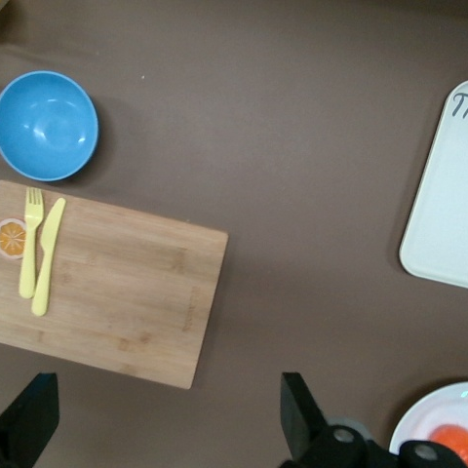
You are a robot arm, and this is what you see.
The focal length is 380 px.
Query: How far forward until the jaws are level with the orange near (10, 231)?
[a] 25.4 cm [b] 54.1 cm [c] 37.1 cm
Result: c
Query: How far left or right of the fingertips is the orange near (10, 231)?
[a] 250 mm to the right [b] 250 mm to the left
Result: b
